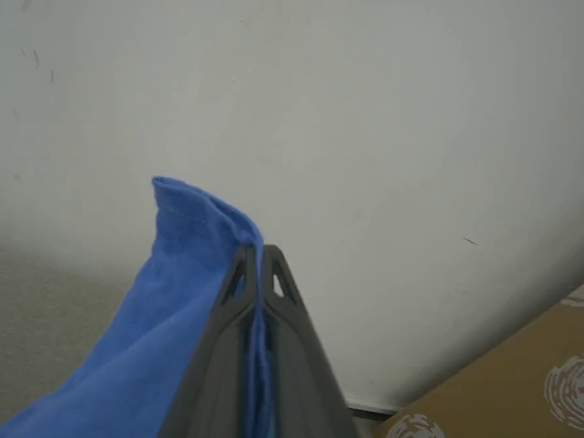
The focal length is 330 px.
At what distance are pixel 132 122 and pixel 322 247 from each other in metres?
0.313

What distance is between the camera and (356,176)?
444mm

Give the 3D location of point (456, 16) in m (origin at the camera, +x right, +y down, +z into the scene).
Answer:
(0.180, -0.223, 0.365)

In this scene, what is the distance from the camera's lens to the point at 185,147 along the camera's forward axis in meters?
0.386

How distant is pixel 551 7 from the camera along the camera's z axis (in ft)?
1.230

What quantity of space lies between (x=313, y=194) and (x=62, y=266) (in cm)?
38.6

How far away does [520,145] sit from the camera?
1.516ft

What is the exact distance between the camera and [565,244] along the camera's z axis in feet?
1.775

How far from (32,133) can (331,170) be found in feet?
1.209

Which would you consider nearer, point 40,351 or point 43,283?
point 40,351

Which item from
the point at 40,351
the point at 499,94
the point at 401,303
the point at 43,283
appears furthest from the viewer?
the point at 401,303

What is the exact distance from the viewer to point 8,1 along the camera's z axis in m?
0.279

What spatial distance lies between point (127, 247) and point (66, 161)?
145 mm

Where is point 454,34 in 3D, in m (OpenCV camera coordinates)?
(0.183, -0.208, 0.376)

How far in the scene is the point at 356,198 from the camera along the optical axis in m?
0.464

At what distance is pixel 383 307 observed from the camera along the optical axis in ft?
1.921

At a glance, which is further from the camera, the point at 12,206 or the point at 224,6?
the point at 12,206

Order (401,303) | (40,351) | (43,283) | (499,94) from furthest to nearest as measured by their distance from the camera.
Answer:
(401,303) > (499,94) > (43,283) > (40,351)

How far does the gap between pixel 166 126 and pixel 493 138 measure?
0.419 m

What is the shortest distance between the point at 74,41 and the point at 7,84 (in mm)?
94

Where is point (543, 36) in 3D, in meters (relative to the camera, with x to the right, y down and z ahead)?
(0.292, -0.213, 0.391)

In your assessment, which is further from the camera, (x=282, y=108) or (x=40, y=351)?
(x=282, y=108)

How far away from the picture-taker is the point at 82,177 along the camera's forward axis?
0.387 meters
